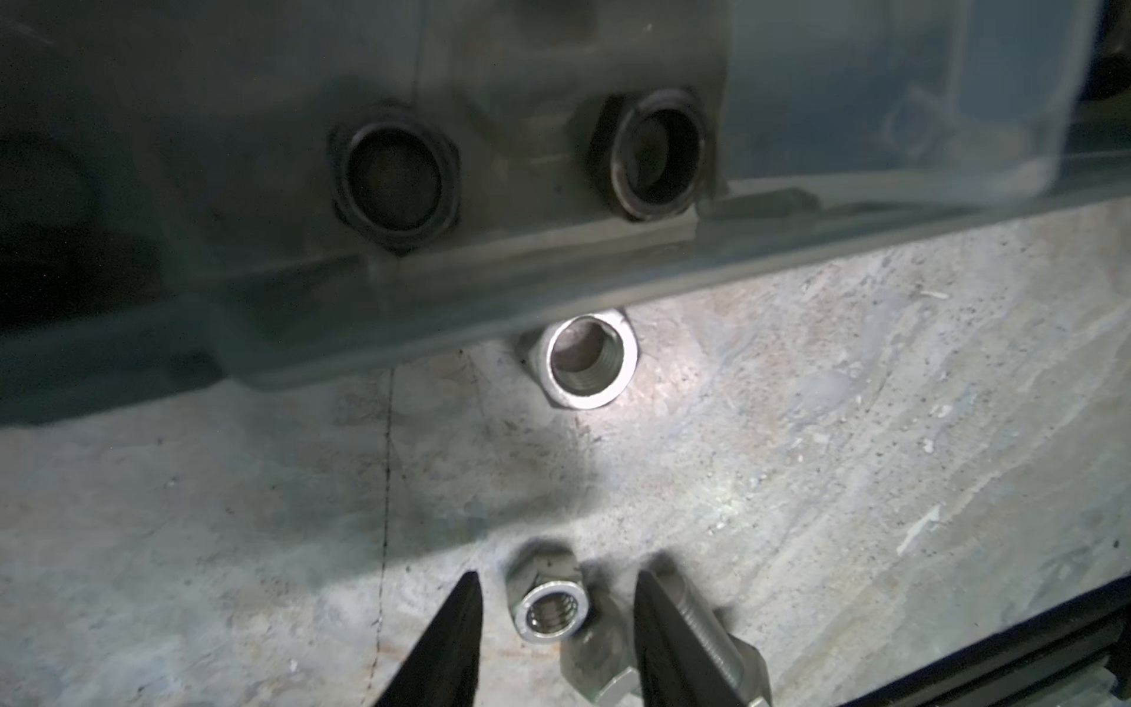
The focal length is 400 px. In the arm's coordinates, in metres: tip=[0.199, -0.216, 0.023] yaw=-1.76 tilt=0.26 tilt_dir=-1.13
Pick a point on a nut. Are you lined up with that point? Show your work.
Nut: at (551, 605)
Where the gripper would land: (539, 533)
Gap right in the image ≈ 0.001 m
Gap up in the image ≈ -0.017 m
Image right, in the arm's axes = (cos(yaw), sin(yaw)) = (cos(-1.76), sin(-1.76)) = (-0.188, -0.982)
Image up, in the arm's axes = (-sin(yaw), cos(yaw)) = (0.982, -0.188)
Move = gap right * image right + gap up * image up = 0.001 * (-0.188, -0.982) + (-0.017) * (0.982, -0.188) = (-0.017, 0.002) m
New position = tip + move = (0.199, -0.216) + (-0.017, 0.002) = (0.182, -0.214) m
Length of the move = sqrt((-0.017)^2 + 0.002^2) = 0.017 m
Lined up (within 0.02 m)? 0.017 < 0.02, so yes
